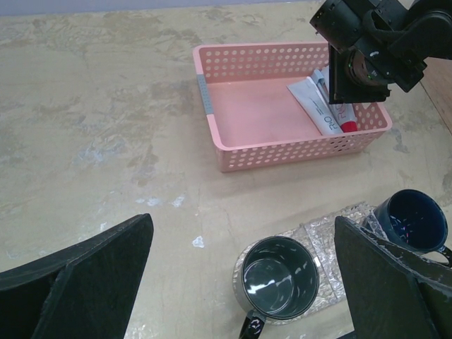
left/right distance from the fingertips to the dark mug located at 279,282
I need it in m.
right 0.037 metres
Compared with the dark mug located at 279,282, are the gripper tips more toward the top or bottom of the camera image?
top
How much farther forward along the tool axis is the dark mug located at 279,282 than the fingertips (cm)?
about 8.4 centimetres
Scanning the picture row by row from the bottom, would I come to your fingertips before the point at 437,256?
no
